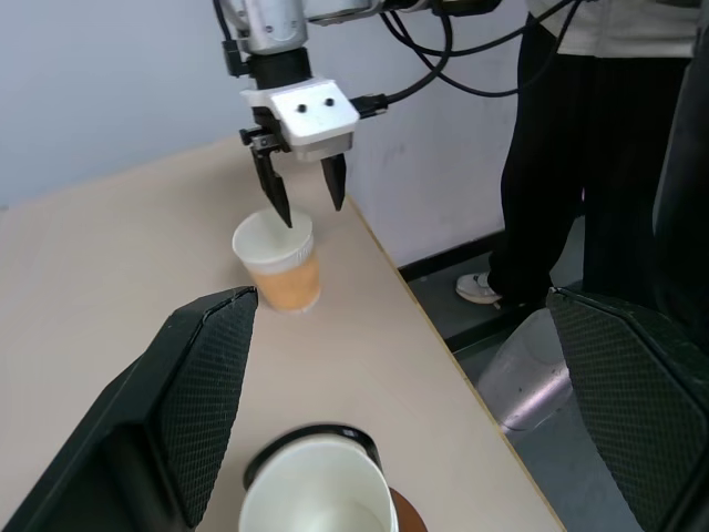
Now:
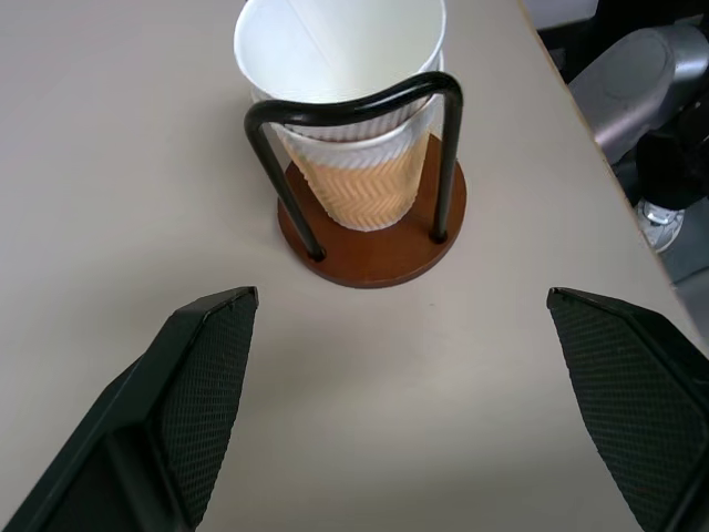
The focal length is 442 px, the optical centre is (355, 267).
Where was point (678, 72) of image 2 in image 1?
hidden
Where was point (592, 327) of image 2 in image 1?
on the gripper
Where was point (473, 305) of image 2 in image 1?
out of view
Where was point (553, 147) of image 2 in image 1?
[498, 462]
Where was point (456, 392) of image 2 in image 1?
out of view
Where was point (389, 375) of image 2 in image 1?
out of view
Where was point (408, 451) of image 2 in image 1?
out of view
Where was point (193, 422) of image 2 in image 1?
on the gripper
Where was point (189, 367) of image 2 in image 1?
on the gripper
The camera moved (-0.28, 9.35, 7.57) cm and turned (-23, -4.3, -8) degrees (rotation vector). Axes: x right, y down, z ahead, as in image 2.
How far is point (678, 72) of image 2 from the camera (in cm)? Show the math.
Match in image 1: hidden, so can't triangulate
Depth by eye: about 40.3 cm
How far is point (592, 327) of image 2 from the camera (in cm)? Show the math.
Match in image 1: it moves with the camera, so can't triangulate
Depth by eye: about 8.7 cm
